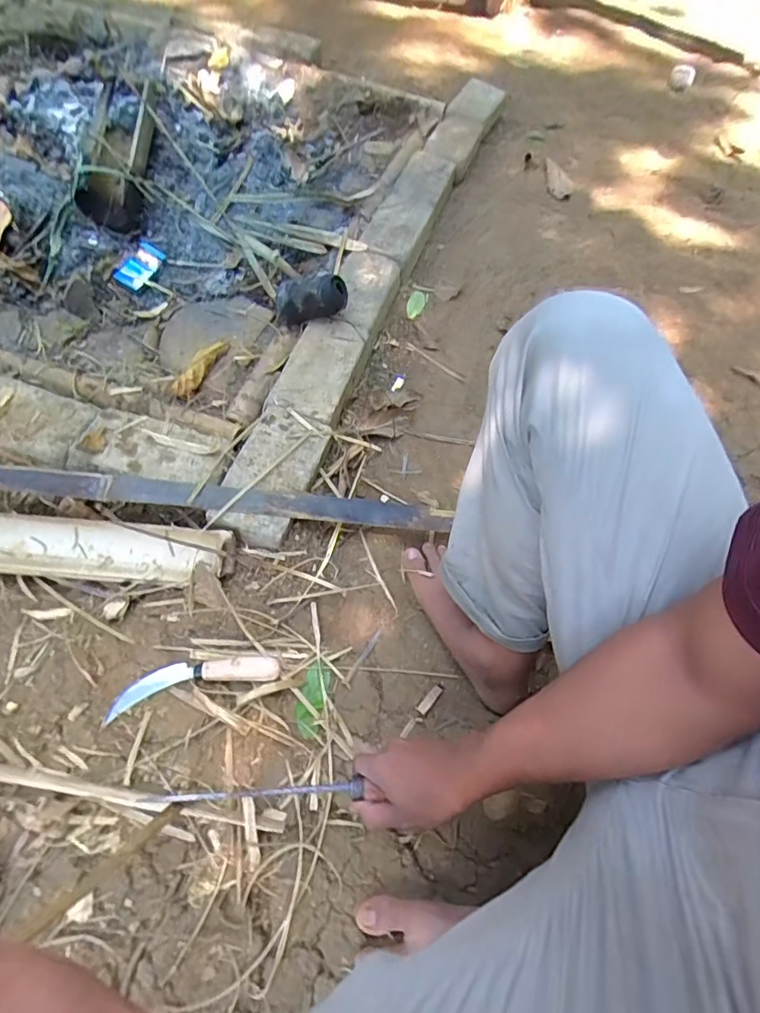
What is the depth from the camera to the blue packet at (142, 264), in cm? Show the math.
Edges: (156, 247), (122, 286)
Actual size across the line of sight ≈ 10.8 cm
Size in the image = √((156 - 122)² + (286 - 247)²) = 52 px
Focal length ≈ 510 px
Distance = focal length · actual size / size in the image = 510 · 10.8 / 52 = 105.9 cm
